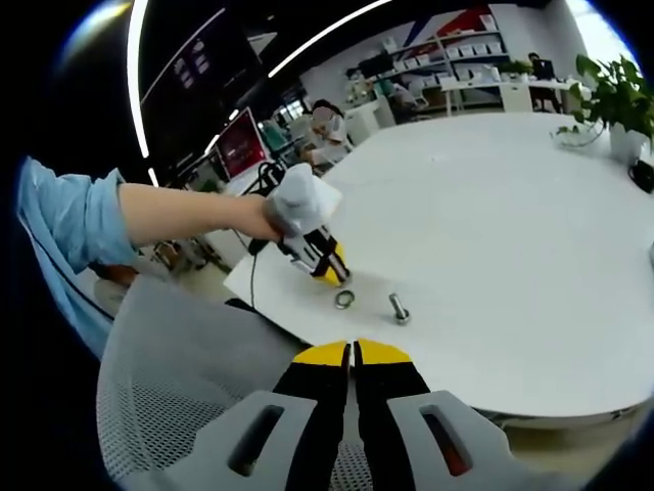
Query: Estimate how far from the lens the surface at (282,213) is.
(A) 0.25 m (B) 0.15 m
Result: (A)
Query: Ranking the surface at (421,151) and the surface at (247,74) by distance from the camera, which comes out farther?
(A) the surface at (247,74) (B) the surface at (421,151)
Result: (A)
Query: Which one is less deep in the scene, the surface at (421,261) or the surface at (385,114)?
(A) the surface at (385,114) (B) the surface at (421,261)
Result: (B)
